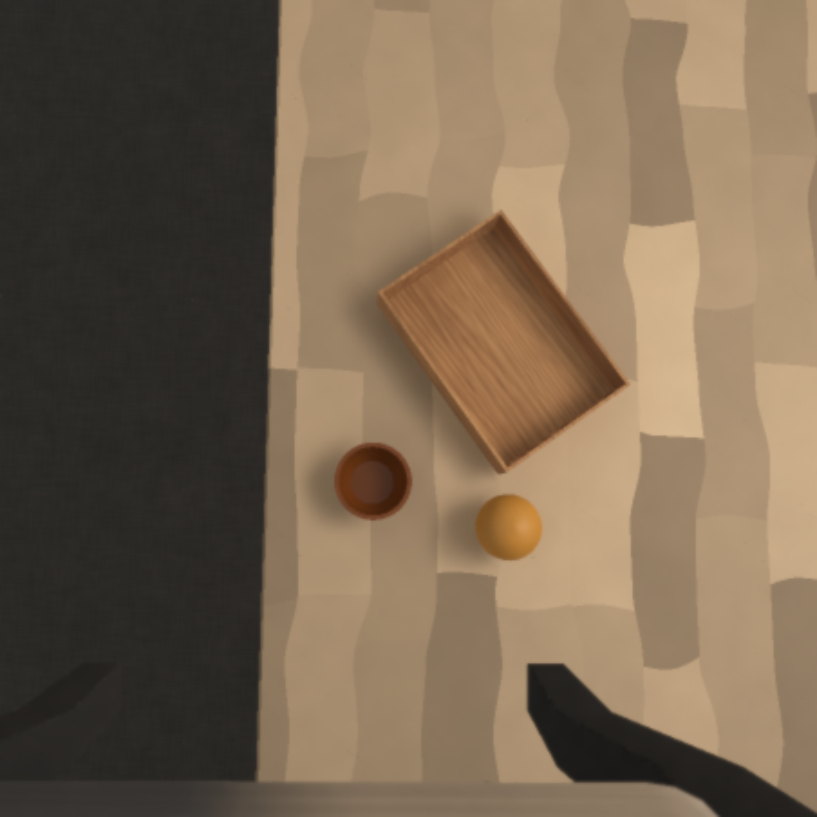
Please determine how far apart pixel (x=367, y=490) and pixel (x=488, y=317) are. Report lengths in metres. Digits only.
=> 0.148
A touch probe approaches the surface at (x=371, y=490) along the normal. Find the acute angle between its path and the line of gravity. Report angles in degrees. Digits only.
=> 0
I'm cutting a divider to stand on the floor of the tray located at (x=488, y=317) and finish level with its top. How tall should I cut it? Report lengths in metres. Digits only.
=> 0.025
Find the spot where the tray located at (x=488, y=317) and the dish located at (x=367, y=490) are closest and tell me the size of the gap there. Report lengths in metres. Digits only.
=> 0.049
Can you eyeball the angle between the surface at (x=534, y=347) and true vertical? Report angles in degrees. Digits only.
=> 90
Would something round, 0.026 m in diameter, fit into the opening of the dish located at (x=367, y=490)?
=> yep
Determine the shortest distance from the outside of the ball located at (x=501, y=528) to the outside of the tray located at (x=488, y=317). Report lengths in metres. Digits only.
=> 0.014
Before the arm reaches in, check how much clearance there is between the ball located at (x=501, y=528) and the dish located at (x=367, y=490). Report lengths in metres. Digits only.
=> 0.046
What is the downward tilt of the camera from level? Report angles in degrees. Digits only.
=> 80
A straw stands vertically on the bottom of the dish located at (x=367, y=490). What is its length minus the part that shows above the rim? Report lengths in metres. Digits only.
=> 0.019
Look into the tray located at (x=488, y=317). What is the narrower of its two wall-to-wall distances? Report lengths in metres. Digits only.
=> 0.097
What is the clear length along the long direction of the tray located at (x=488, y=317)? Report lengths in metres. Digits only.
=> 0.141
